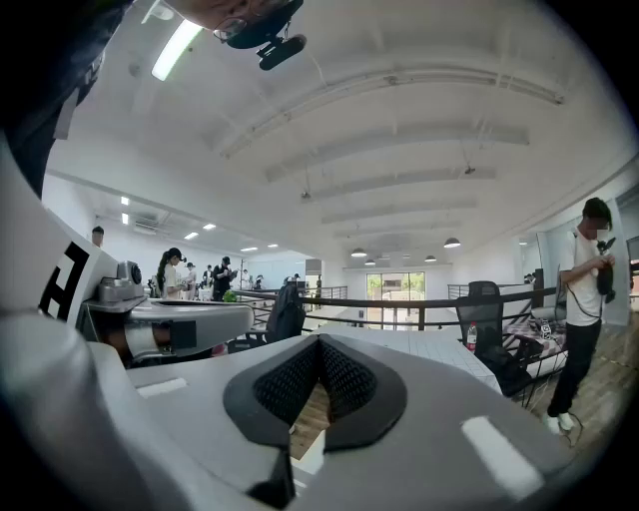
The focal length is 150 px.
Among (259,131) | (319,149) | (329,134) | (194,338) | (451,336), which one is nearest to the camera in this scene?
(194,338)

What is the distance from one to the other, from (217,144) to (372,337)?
341.1cm

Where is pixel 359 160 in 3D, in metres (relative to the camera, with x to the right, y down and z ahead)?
(0.823, -2.021, 2.702)

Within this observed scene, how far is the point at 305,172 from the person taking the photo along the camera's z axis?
2.99 meters

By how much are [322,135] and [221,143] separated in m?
1.71

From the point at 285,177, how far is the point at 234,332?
3603mm

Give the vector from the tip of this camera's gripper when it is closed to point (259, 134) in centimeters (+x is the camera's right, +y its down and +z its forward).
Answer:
(-93.1, -199.0, 174.2)

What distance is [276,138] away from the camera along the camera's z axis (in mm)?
2071

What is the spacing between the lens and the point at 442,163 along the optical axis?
7.825ft

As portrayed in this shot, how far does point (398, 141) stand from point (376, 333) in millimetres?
2931

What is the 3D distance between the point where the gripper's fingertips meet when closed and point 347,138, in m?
3.05

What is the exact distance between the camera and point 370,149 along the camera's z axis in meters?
2.24

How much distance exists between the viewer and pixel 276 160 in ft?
8.47

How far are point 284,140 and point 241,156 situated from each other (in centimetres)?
90.3

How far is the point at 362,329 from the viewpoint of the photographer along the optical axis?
4.283 feet

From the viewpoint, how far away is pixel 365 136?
2.13m

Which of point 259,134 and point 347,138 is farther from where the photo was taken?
point 347,138

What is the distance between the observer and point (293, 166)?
279.6cm

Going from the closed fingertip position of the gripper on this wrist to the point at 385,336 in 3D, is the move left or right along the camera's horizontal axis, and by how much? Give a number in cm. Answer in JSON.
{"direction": "right", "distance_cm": 54.7}

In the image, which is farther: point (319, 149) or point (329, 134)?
point (319, 149)

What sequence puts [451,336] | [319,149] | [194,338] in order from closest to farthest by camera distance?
1. [194,338]
2. [451,336]
3. [319,149]

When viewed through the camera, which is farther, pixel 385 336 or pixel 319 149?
pixel 319 149

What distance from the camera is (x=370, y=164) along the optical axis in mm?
2792

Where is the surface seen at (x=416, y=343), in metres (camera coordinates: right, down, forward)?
(0.692, 0.605, 0.880)

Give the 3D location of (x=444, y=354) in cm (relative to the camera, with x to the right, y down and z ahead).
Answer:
(74.6, 57.2, 65.1)

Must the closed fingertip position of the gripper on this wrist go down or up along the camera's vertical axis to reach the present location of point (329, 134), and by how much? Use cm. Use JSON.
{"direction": "up", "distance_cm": 215.8}

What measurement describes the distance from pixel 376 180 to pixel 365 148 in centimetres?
122.1
